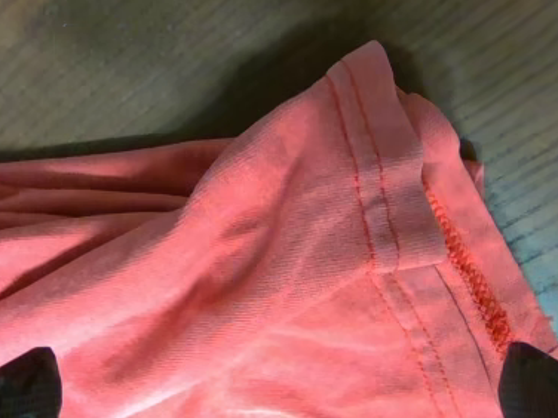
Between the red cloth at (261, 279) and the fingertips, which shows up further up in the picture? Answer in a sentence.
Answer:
In the picture, the red cloth at (261, 279) appears further up.
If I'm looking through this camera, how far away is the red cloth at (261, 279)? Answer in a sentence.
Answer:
The depth is 13.4 cm.
